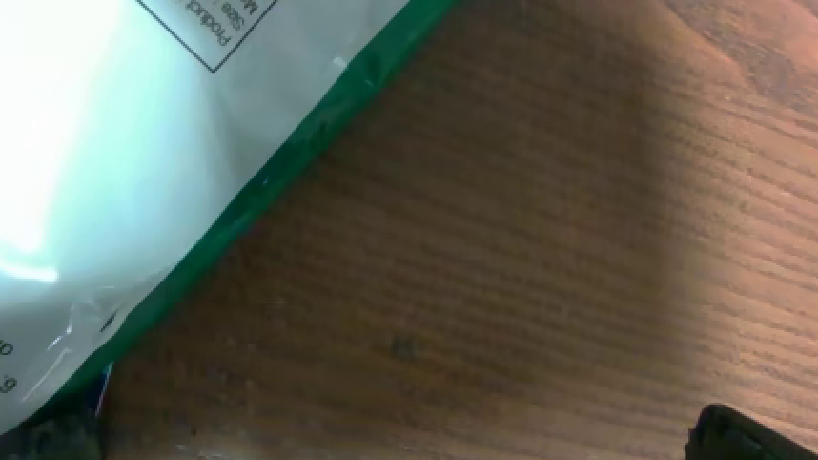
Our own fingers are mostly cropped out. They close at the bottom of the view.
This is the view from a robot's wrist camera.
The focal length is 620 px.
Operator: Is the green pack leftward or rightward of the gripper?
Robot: left
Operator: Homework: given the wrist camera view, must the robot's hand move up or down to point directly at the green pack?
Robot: up
